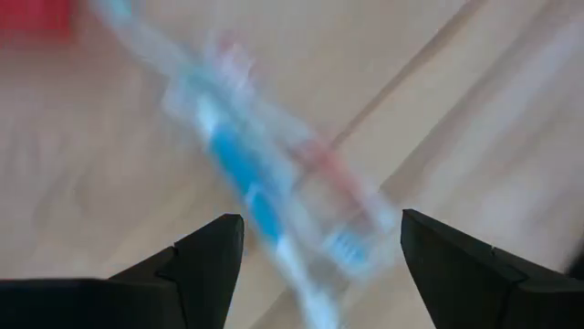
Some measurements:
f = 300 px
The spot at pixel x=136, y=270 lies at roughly 63 mm from the camera.
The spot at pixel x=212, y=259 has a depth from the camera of 74 mm.
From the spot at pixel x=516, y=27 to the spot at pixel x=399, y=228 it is 187 mm.
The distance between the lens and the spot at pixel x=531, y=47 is 239 mm.
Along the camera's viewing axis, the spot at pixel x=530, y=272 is 62 mm out.
